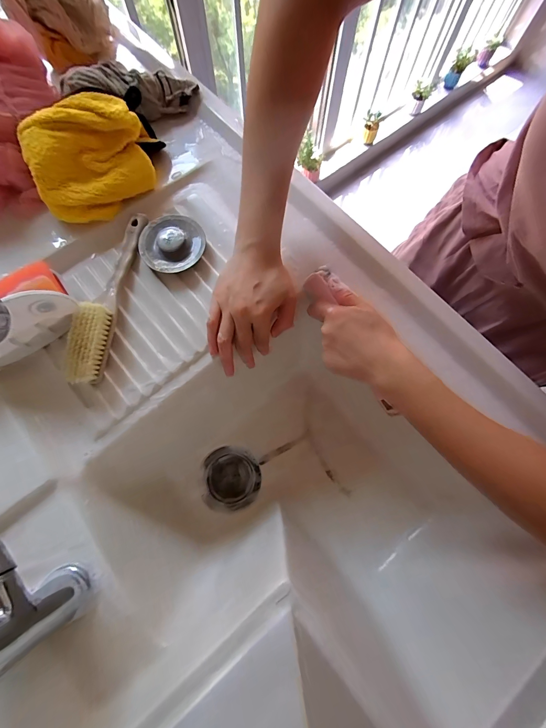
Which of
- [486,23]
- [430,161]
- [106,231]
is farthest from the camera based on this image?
[430,161]

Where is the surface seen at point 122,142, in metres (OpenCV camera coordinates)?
(-0.188, -0.276, 0.370)

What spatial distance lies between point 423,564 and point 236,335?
0.421 m

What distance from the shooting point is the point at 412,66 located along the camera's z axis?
1.474 metres

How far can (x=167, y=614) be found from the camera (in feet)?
1.084

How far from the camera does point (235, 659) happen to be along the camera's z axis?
0.756 ft

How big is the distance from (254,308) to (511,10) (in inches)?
95.49

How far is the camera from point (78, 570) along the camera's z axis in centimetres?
29.9

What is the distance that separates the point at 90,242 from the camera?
0.398 metres

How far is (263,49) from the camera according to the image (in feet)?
0.802

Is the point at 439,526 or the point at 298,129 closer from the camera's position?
the point at 298,129

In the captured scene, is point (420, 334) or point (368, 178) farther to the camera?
point (368, 178)

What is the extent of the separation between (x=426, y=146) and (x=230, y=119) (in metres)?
2.136

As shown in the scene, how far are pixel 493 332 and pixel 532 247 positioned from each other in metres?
0.225

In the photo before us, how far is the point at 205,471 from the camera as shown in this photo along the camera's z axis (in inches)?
20.34

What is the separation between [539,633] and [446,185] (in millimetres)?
2505

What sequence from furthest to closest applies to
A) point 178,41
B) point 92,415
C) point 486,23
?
1. point 486,23
2. point 178,41
3. point 92,415

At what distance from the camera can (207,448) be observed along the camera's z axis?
519 mm

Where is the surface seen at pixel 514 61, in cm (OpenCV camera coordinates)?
(144.7, -181.5, 177.8)

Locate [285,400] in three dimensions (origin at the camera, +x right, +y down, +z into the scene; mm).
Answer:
(23, 68, 554)

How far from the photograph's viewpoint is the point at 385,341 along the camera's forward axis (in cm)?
33.2

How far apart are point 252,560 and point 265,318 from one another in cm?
31.4

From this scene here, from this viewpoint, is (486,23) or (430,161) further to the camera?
(430,161)
